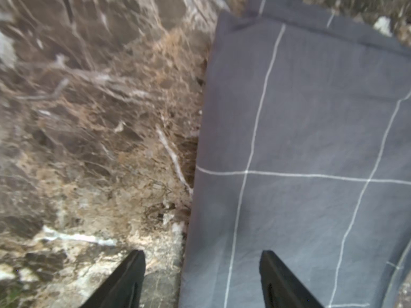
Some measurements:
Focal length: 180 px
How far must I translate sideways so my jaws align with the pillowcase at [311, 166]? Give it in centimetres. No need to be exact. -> Right 7 cm
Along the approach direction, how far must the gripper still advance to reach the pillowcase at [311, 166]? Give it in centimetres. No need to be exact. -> About 3 cm
